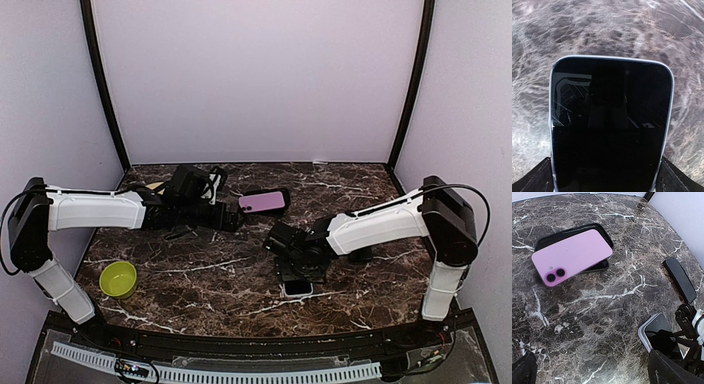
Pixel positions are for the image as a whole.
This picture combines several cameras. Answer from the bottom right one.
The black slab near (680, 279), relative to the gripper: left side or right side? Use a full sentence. Horizontally, the black slab near (680, 279) is offset from the gripper to the right.
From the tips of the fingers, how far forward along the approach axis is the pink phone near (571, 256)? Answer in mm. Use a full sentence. Projected onto the approach axis, the distance from the fingertips to the pink phone near (571, 256) comes to 174 millimetres.
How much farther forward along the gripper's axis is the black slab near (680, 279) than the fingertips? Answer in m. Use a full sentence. The remaining forward travel before the fingers are even with the black slab near (680, 279) is 0.264 metres.
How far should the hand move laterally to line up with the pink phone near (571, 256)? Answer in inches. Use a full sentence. Measured sideways from the fingers, the position of the pink phone near (571, 256) is 1.4 inches to the left.
